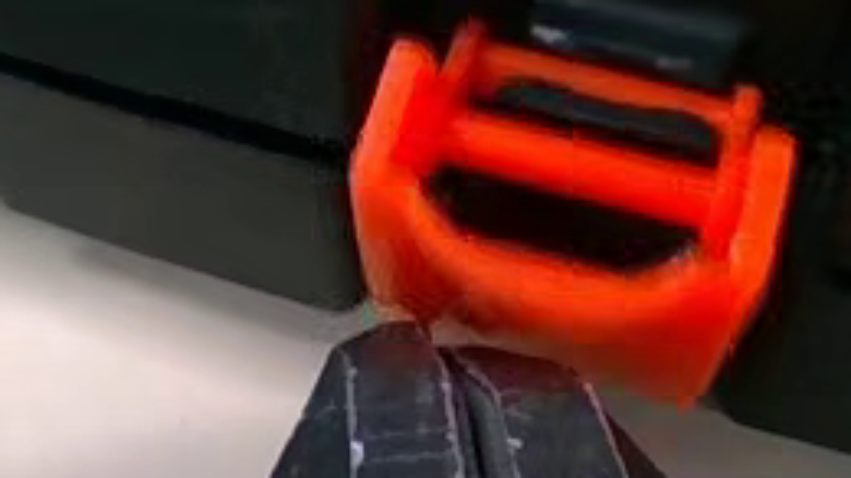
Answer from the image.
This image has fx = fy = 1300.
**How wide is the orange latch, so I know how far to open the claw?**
Close to 28 mm.

